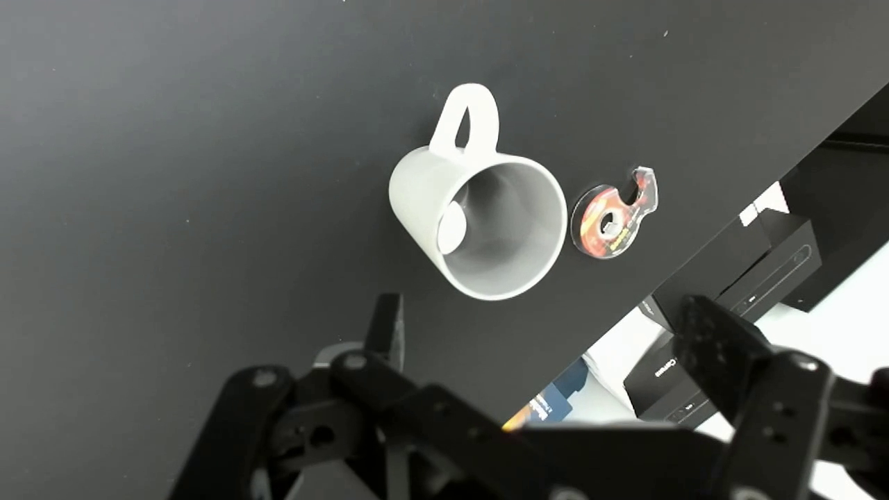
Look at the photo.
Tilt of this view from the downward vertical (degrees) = 28
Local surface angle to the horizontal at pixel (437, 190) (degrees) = 86
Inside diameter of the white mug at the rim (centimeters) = 7.9
